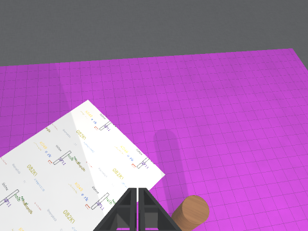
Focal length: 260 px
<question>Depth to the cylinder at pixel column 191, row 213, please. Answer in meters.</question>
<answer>0.346 m</answer>
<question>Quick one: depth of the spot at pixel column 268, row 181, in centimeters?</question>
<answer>47.2 cm</answer>
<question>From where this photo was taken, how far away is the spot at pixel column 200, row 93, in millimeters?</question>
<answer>561 mm</answer>
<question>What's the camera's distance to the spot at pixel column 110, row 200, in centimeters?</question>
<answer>41.3 cm</answer>
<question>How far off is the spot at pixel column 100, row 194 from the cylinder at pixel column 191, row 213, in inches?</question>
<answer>6.0 in</answer>
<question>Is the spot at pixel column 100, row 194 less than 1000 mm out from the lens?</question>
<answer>Yes</answer>
